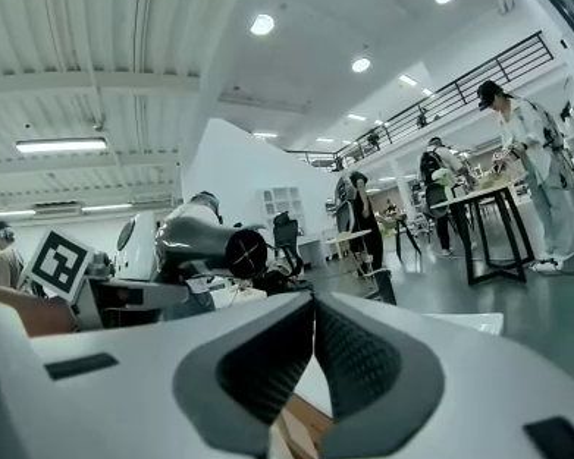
1. What's the camera depth reading for the spot at (288, 129)? Report lengths in m.
8.6 m
2. What's the camera depth reading for the spot at (464, 238)? Report lengths in m.
1.4 m
3. What's the camera depth reading for the spot at (323, 213)? Report lengths in m.
5.2 m
4. What's the camera depth reading for the spot at (360, 18)? Report lengths in m.
3.9 m
5. What's the camera depth reading for the spot at (206, 110)? Report lengths in m.
2.2 m
6. What's the camera depth reading for the spot at (491, 96)? Report lengths in m.
1.0 m
7. Give me the depth of the spot at (411, 68). Report lengths in m.
5.4 m
8. the camera and the hair dryer located at (206, 242) less than 0.5 m apart? (Y/N)
Y
